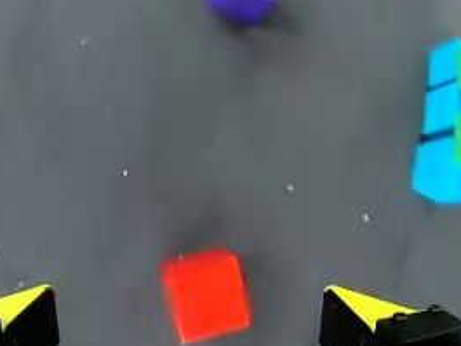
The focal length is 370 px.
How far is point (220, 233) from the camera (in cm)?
17.1
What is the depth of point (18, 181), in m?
0.157
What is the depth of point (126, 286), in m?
0.160
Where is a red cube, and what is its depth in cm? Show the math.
Position in the image: (204, 294)
Opposite edges: (167, 303), (246, 287)
Size in the image = √((246 - 167)² + (303 - 287)²) = 81 px
Real size ≈ 3.1 cm
Depth = focal length × real size / size in the image = 370 × 3.1 / 81 = 14.2 cm
